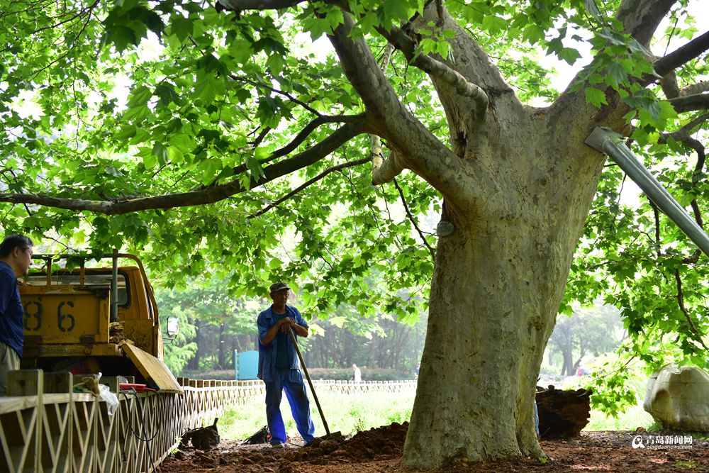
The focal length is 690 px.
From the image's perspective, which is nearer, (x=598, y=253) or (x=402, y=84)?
(x=402, y=84)

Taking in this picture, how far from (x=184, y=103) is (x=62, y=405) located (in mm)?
2176

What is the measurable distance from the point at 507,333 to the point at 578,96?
234 centimetres

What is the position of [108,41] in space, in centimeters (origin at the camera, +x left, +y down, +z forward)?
(131, -104, 365)

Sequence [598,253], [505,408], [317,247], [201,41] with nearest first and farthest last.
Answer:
[201,41]
[505,408]
[317,247]
[598,253]

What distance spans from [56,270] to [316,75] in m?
5.49

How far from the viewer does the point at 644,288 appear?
10.5 m

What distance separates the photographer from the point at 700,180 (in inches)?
344

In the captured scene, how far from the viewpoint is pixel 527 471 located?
16.8ft

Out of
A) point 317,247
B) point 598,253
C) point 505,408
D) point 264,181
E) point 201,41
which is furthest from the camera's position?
point 598,253

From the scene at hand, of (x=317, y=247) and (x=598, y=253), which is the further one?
(x=598, y=253)

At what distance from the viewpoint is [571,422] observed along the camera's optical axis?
997cm

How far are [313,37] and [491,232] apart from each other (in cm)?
244

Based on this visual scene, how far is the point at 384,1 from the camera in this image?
404 cm

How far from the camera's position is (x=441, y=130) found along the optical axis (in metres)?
10.7

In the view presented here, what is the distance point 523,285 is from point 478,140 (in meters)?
1.40

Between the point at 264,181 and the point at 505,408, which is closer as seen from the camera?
the point at 505,408

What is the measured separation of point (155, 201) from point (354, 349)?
205 feet

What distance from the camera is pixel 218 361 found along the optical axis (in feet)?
201

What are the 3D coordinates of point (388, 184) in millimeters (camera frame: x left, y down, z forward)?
(-585, -893, 11664)

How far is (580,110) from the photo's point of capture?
6301 mm

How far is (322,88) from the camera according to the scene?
6953 millimetres

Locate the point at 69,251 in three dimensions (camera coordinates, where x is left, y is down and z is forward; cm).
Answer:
(391, 20, 942)
